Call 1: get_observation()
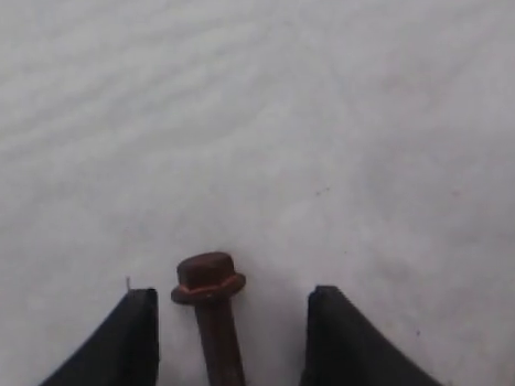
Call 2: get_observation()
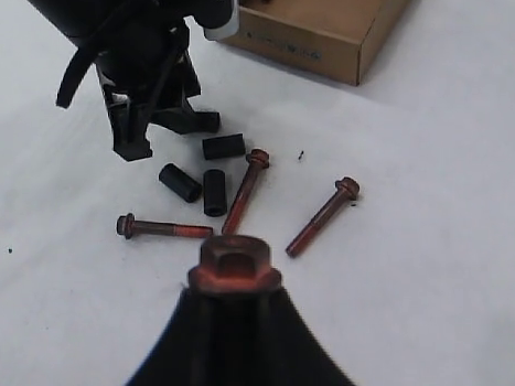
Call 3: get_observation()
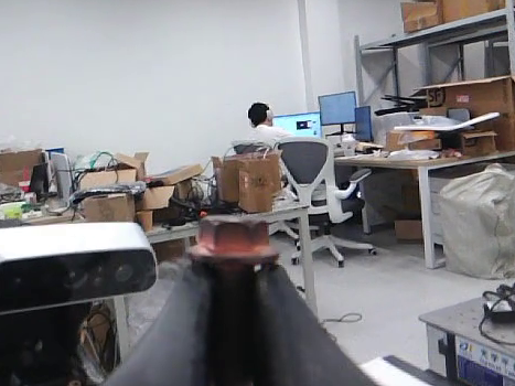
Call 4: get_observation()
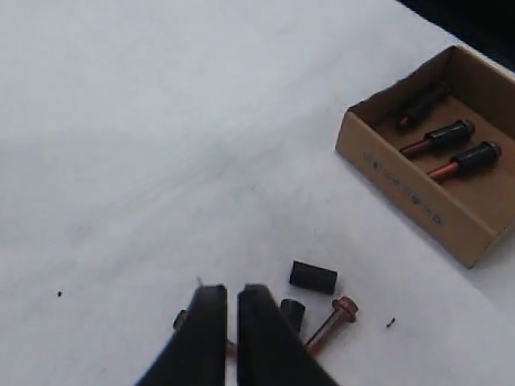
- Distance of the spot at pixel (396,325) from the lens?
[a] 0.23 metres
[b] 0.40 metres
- [b]
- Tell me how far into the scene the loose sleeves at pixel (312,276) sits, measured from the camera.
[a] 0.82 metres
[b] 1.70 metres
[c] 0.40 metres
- [c]
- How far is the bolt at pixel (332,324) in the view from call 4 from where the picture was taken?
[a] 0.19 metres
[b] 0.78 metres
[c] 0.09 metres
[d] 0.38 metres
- [d]
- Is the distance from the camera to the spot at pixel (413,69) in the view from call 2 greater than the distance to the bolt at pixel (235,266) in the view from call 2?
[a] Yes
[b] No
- [a]
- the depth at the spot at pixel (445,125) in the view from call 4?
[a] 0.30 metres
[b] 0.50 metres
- [b]
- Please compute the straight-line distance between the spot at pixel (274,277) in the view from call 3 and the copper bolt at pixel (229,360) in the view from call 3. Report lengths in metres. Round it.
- 0.02 metres.
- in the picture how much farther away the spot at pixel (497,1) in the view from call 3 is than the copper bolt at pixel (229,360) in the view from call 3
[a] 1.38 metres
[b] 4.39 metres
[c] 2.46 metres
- [b]
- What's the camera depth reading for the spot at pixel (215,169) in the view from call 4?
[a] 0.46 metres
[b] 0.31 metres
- [a]
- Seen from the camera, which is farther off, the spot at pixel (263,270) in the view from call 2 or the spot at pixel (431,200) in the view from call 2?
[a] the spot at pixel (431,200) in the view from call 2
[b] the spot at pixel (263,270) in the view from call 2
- [a]
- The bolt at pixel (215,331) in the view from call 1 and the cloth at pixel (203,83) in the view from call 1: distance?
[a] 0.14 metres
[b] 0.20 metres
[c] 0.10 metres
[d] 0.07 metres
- [d]
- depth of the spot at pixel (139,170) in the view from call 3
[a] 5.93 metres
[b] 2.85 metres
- [b]
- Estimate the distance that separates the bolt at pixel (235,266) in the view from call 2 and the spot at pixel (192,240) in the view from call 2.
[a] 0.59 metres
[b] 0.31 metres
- [b]
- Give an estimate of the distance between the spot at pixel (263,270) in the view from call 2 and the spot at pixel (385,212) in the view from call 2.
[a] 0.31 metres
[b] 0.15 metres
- [a]
